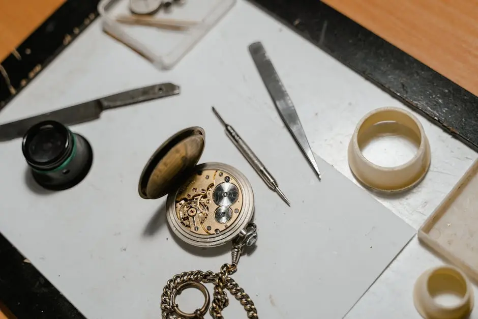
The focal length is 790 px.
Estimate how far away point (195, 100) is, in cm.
48.9
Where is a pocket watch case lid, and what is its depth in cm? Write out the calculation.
Pixel: (171, 163)
Edge pixels: (141, 197), (202, 128)
Size in the image = sqrt((202 - 141)^2 + (197 - 128)^2) = 92 px
Actual size ≈ 4.9 cm
Distance = focal length * actual size / size in the image = 790 * 4.9 / 92 = 42.1 cm
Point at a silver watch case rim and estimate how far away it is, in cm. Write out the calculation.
Pixel: (232, 228)
Edge pixels: (178, 236), (250, 185)
Size in the image = sqrt((250 - 178)^2 + (236 - 185)^2) = 88 px
Actual size ≈ 4.9 cm
Distance = focal length * actual size / size in the image = 790 * 4.9 / 88 = 44.0 cm
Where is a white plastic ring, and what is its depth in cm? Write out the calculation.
Pixel: (389, 173)
Edge pixels: (383, 107), (395, 191)
Size in the image = sqrt((395 - 383)^2 + (191 - 107)^2) = 85 px
Actual size ≈ 4.8 cm
Distance = focal length * actual size / size in the image = 790 * 4.8 / 85 = 44.6 cm
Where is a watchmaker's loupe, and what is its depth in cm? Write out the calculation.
Pixel: (56, 155)
Edge pixels: (28, 129), (82, 179)
Size in the image = sqrt((82 - 28)^2 + (179 - 129)^2) = 74 px
Actual size ≈ 4.3 cm
Distance = focal length * actual size / size in the image = 790 * 4.3 / 74 = 45.9 cm
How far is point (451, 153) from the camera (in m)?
0.453
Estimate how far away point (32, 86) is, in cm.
50.8
